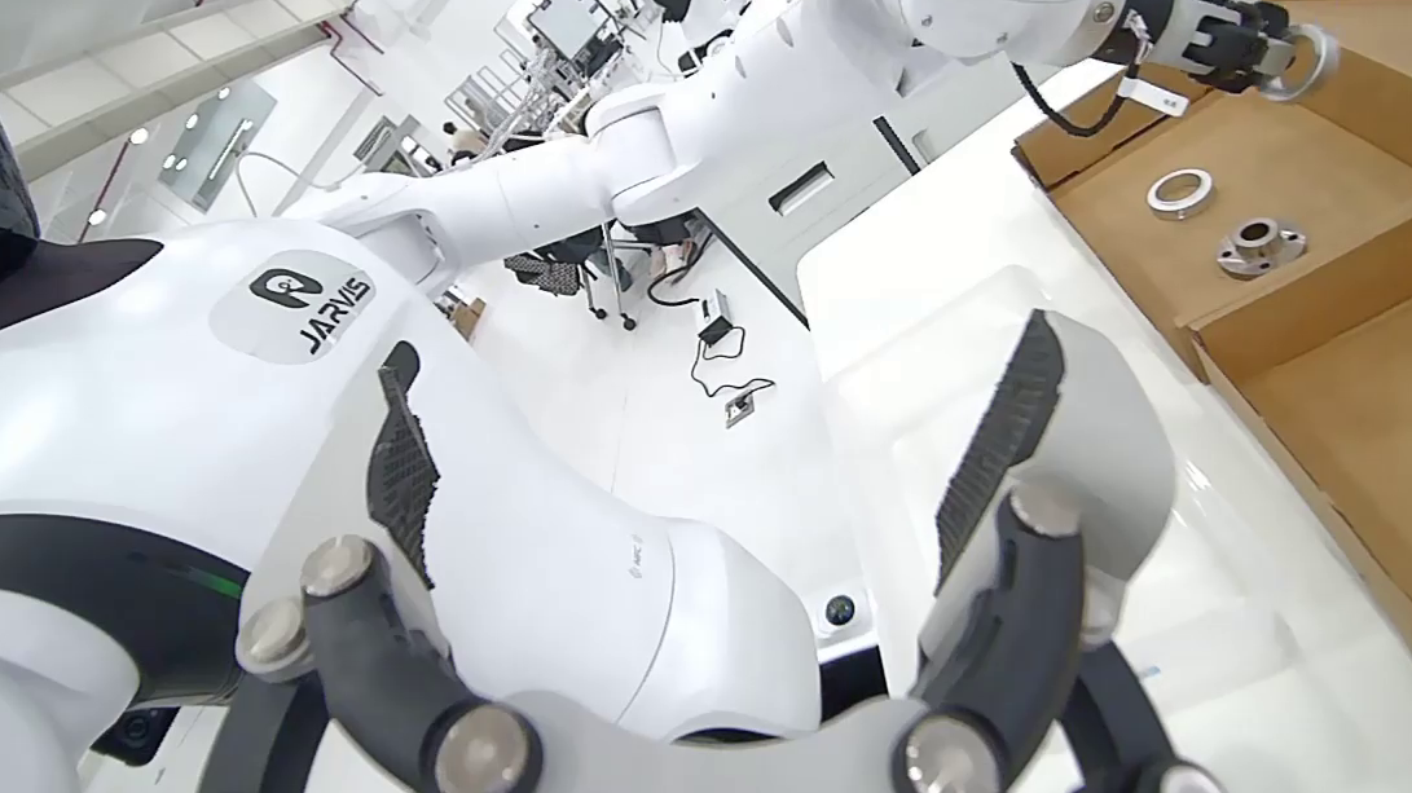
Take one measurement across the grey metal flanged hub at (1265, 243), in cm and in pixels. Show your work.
Physical size ≈ 5.8 cm
Edge pixels: (1220, 266), (1295, 228)
Size in pixels = sqrt((1295 - 1220)^2 + (266 - 228)^2) = 84 px
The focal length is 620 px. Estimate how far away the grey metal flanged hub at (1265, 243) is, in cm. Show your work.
Distance = focal length * physical size / size in pixels = 620 * 5.8 / 84 = 42.8 cm
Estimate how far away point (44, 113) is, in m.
3.498
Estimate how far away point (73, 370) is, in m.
0.279
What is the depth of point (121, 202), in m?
4.957
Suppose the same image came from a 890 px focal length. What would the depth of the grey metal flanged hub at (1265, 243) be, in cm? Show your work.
Distance = focal length * physical size / size in pixels = 890 * 5.8 / 84 = 61.5 cm
